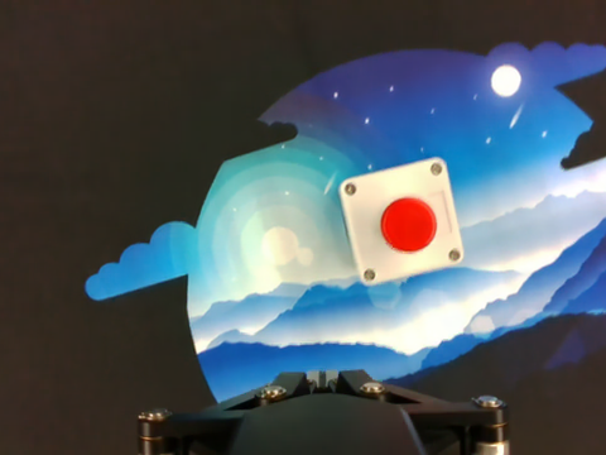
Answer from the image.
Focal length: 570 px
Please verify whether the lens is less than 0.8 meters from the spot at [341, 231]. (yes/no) Yes.
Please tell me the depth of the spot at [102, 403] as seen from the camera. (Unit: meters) 0.447 meters.
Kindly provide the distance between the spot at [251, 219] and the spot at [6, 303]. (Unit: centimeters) 19.6 centimeters.
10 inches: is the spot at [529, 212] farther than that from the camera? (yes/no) Yes.
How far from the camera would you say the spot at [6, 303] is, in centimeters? 44.3 centimeters.
